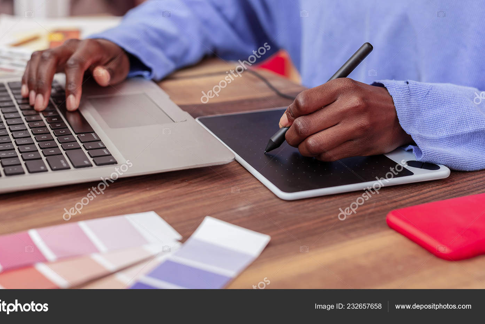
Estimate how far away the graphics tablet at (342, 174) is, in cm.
61.6
